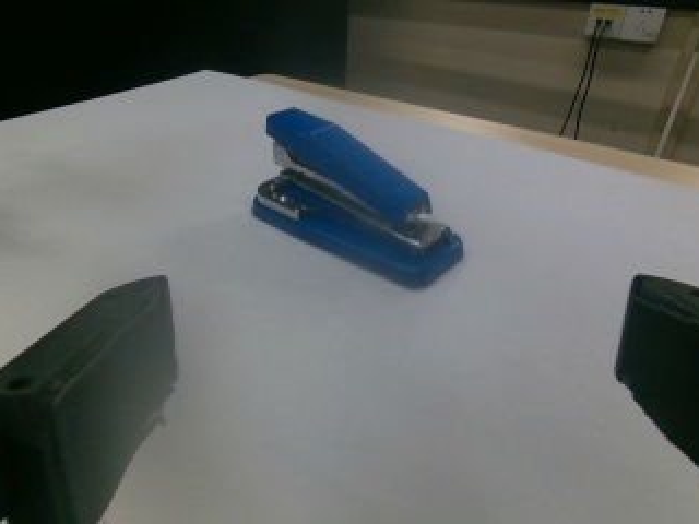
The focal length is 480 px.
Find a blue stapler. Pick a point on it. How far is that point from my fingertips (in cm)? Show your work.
Where the fingertips would meet: pixel (390, 288), depth ≈ 11.2 cm
Blue stapler: pixel (341, 201), depth ≈ 26.9 cm
Forward = object depth - fingertip depth = 26.9 - 11.2 = 15.7 cm
Right of the fingertips ≈ -1.5 cm
Down from the fingertips ≈ -4.0 cm
Total distance = √(forward² + right² + down²) = √(15.7² + (-1.5)² + (-4.0)²) = 16.3 cm
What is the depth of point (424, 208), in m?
0.253
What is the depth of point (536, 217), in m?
0.299
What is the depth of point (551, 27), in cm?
128.1
